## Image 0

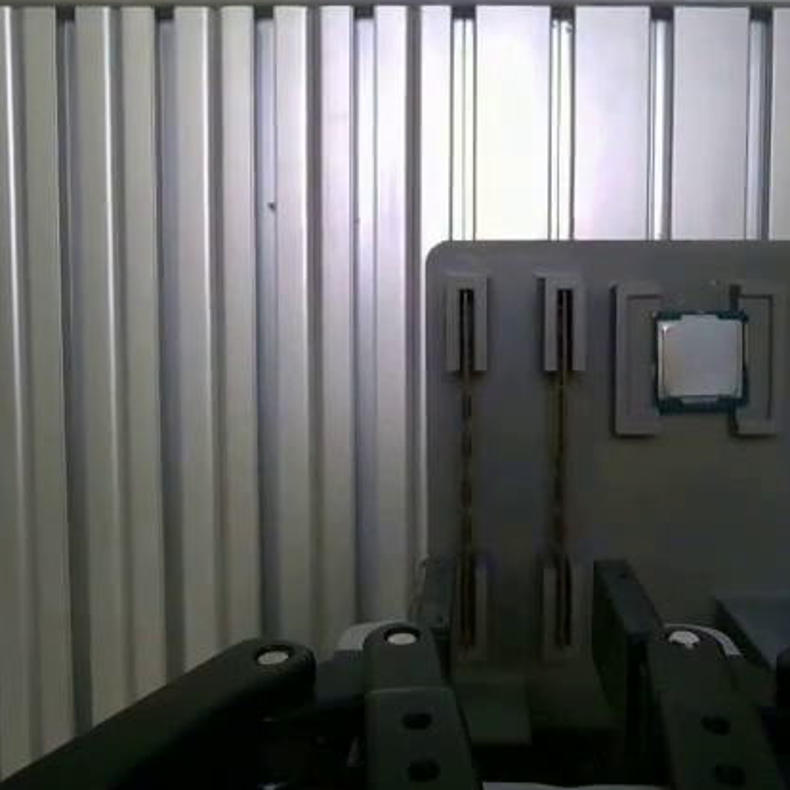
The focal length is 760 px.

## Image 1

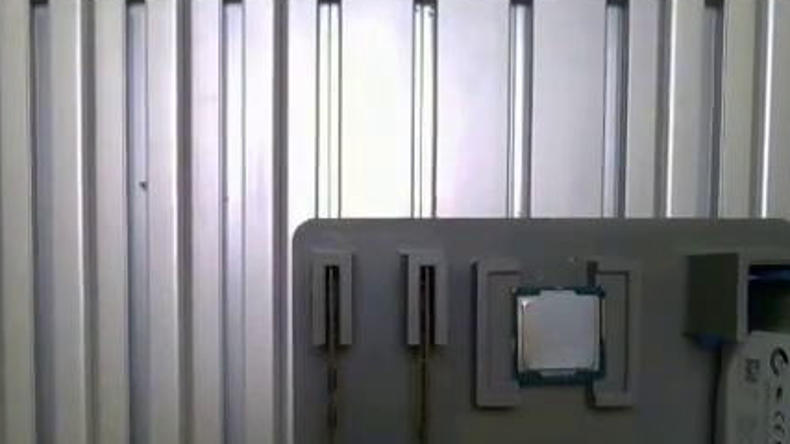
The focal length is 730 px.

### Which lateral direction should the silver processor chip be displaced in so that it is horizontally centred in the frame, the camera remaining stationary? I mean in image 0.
left

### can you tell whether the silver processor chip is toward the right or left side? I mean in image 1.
right

